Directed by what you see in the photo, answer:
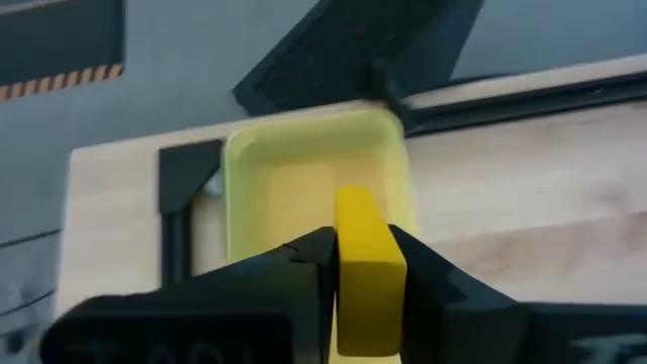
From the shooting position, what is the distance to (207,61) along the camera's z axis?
50.37 inches

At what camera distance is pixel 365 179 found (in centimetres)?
28.3

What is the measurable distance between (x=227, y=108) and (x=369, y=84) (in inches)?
39.76

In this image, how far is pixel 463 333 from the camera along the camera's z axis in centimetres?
5.5

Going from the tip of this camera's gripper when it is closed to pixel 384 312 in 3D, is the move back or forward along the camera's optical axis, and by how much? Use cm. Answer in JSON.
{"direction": "back", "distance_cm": 3.9}

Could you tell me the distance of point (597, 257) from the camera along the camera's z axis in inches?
10.13

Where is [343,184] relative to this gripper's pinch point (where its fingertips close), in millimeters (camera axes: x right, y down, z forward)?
(4, -20, 178)

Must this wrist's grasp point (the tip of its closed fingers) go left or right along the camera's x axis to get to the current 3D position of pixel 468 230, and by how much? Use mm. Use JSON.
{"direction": "right", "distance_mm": 108}

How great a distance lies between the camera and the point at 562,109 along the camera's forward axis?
0.288 m

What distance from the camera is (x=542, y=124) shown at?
0.291 metres

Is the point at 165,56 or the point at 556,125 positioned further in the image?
the point at 165,56

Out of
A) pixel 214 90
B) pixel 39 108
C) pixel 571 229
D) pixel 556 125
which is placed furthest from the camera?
pixel 39 108

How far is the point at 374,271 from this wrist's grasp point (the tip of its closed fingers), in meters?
0.040

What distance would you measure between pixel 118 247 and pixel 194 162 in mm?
106

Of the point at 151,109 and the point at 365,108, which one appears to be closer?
the point at 365,108

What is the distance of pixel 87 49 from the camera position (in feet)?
4.634

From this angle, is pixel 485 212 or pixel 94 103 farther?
pixel 94 103

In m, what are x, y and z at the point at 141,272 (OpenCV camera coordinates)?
(-0.163, 0.076, 0.286)

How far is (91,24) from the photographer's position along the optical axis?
1.452 metres

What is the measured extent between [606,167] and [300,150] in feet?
0.854

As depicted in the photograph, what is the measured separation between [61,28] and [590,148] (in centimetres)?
197.2

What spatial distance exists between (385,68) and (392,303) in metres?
0.243

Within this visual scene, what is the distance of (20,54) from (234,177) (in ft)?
6.066

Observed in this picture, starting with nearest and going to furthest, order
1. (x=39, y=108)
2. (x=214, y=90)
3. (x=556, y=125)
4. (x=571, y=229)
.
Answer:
(x=571, y=229) < (x=556, y=125) < (x=214, y=90) < (x=39, y=108)

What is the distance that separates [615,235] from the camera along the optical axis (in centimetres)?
26.0

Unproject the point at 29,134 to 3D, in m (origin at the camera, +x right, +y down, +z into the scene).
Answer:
(-1.196, -0.204, 1.306)

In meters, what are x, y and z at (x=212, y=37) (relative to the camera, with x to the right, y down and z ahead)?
(-0.459, -0.595, 1.313)
